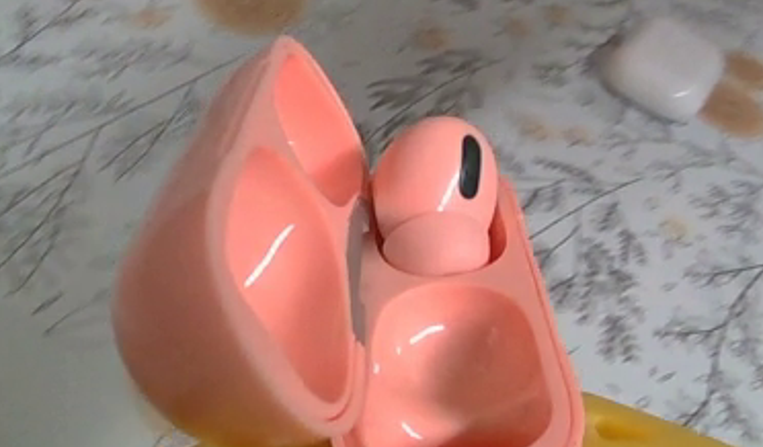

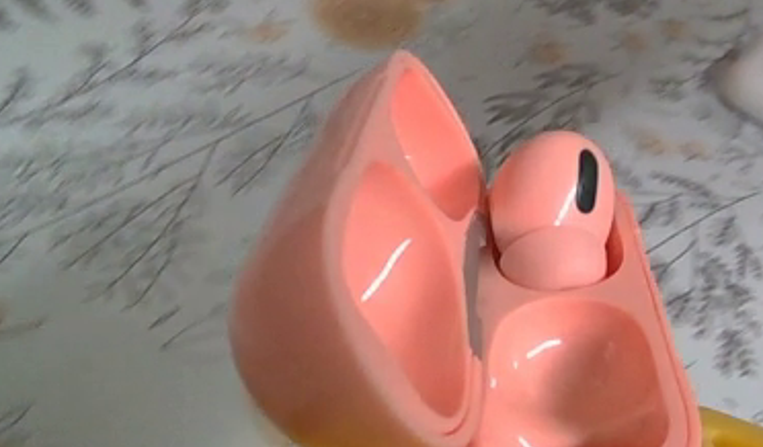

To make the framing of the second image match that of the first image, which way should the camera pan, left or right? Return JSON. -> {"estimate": "right"}
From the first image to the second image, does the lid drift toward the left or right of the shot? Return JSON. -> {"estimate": "right"}
